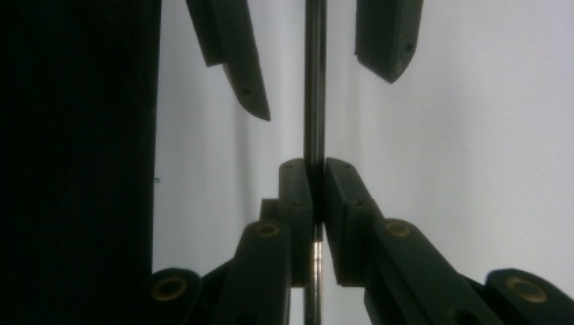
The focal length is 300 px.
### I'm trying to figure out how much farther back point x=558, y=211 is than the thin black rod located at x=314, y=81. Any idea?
roughly 119mm

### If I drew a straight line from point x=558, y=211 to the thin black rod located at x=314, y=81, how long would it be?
roughly 229mm

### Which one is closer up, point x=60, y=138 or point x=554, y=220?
point x=60, y=138

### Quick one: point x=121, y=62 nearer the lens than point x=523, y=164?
yes

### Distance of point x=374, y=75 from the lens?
roughly 197mm

